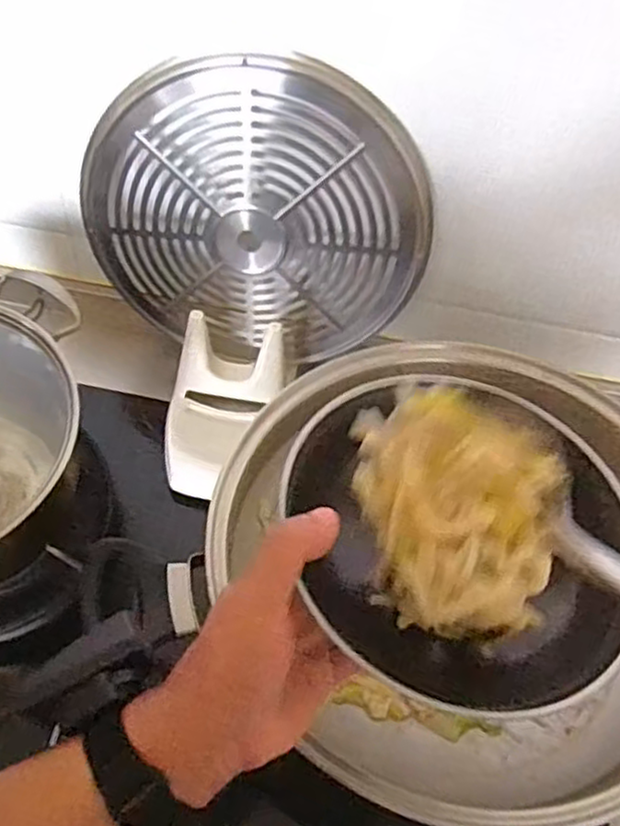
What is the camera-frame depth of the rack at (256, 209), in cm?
64.2
